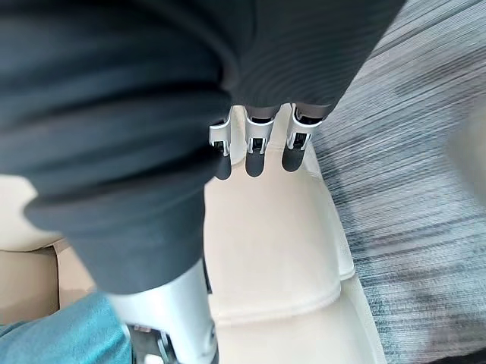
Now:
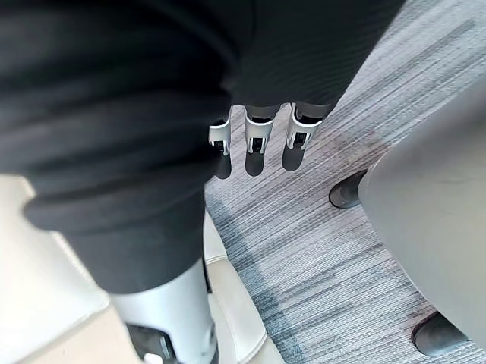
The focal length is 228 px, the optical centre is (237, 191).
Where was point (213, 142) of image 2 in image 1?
on the gripper
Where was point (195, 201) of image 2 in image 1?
on the gripper
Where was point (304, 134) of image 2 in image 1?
on the gripper
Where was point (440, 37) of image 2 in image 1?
out of view
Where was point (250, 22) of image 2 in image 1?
on the gripper
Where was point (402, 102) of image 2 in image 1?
out of view
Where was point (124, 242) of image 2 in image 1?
on the gripper
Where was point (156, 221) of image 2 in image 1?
on the gripper
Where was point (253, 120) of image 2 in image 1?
on the gripper
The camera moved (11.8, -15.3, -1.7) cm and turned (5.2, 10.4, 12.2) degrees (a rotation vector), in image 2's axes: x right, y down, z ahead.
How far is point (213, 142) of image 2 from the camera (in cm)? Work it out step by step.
In image 1: it moves with the camera, so can't triangulate
Depth ≈ 14.1 cm
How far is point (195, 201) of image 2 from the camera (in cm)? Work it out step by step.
In image 1: it moves with the camera, so can't triangulate
Depth ≈ 6.4 cm
